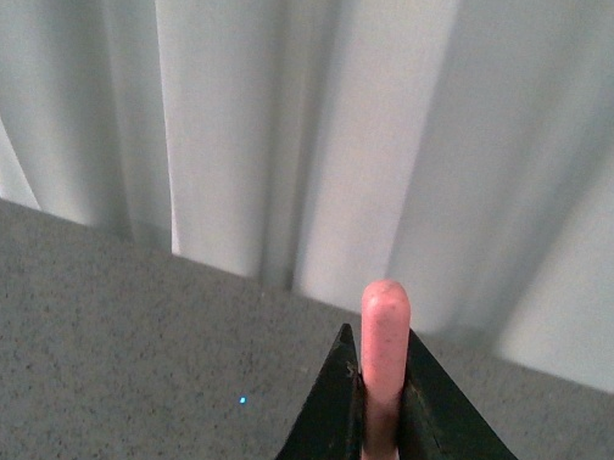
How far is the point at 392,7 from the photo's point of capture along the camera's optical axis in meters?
0.272

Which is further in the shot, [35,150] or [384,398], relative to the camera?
[35,150]

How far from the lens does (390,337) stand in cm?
7.9

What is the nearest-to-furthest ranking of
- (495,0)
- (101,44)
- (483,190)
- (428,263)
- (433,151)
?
(495,0) → (433,151) → (483,190) → (428,263) → (101,44)

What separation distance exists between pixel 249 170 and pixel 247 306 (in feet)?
0.396

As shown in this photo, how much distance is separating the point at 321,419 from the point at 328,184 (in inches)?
12.33

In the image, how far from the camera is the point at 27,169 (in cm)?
45.9

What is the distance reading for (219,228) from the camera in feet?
1.431

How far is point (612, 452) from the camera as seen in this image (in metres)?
0.355

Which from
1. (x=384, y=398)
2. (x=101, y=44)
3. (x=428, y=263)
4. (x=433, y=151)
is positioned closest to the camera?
(x=384, y=398)

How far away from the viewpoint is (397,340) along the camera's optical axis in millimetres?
79

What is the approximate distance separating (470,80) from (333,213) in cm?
15.2

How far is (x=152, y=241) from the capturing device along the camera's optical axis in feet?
1.712

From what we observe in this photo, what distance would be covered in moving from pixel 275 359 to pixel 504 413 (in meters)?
0.184

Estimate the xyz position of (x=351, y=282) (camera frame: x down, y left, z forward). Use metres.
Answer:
(0.046, -0.039, 0.421)

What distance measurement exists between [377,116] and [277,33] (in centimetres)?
9.1

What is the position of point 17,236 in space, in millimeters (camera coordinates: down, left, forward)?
(6, 275, 467)

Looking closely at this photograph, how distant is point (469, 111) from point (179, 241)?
28.9 centimetres

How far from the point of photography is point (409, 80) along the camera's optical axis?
28.9 centimetres

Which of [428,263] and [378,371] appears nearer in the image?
[378,371]

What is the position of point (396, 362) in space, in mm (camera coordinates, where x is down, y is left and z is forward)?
(22, -15, 81)

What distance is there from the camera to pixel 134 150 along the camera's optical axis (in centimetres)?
48.3

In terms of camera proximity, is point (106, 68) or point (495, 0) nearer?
point (495, 0)
